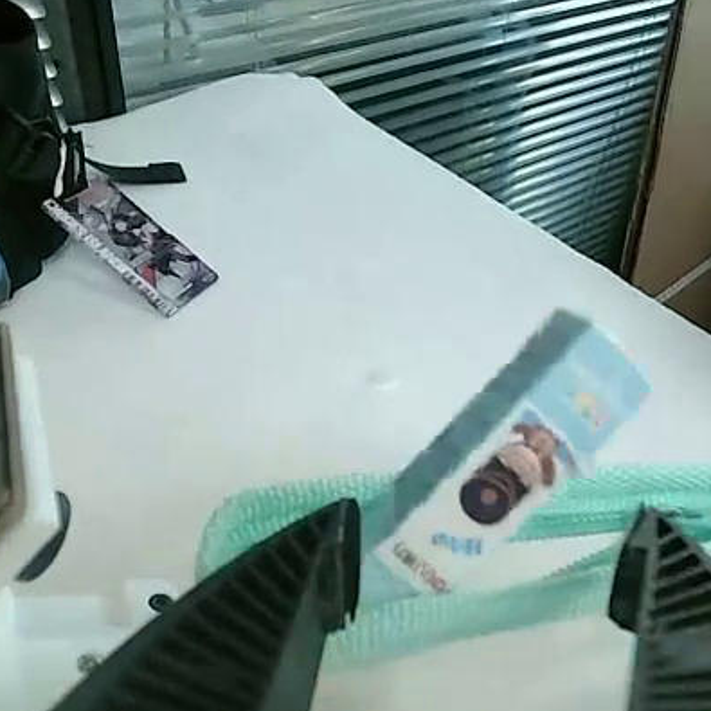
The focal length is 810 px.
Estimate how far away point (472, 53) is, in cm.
92.8
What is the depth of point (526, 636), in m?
0.361
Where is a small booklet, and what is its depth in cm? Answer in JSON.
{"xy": [99, 216], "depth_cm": 50.2}
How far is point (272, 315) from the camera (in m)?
0.502
